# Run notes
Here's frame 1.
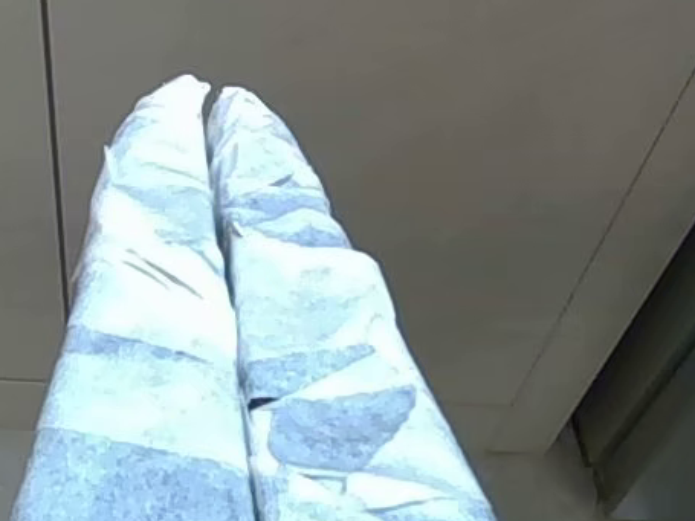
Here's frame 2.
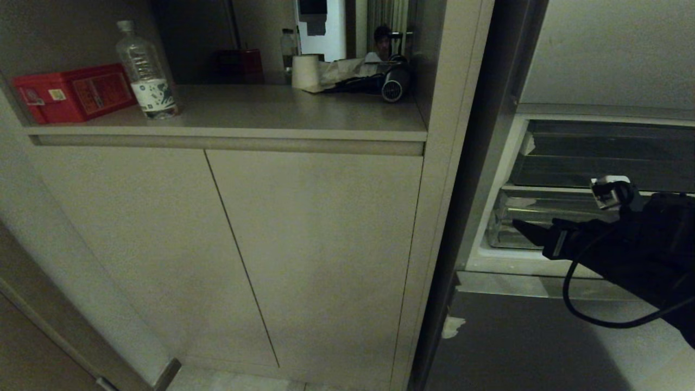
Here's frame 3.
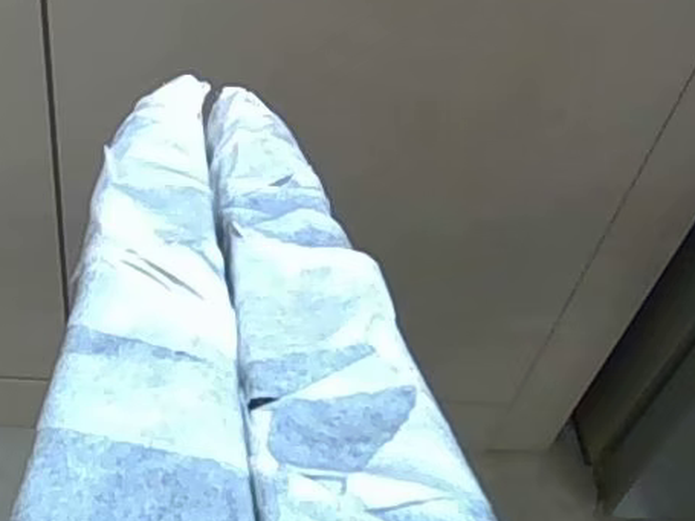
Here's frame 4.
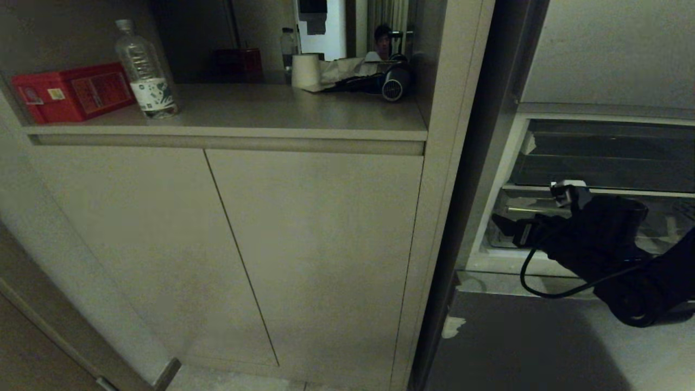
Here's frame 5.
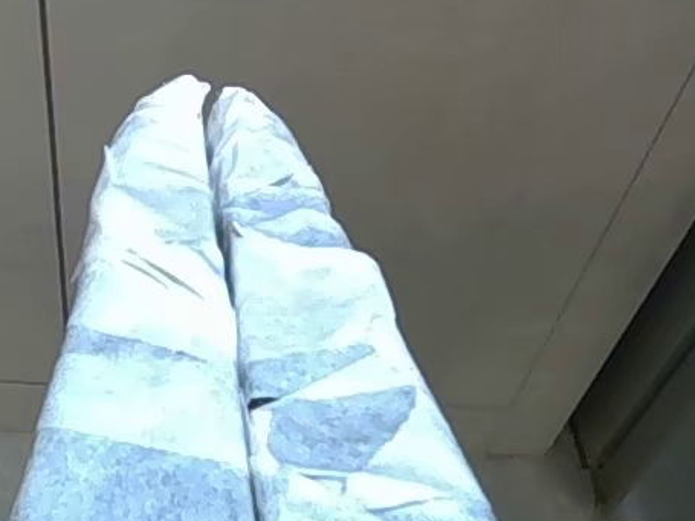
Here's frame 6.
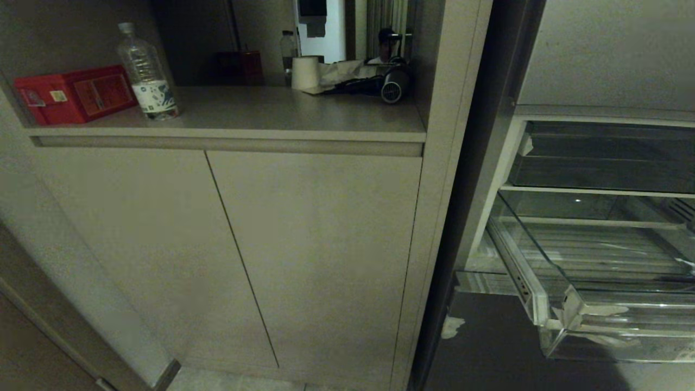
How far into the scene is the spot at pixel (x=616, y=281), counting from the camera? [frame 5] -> Maybe 41.7 inches.
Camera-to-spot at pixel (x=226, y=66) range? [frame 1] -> Around 29.6 inches.
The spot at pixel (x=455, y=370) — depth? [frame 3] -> Roughly 46.4 inches from the viewpoint.
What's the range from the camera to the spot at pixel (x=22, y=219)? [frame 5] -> Its depth is about 34.5 inches.
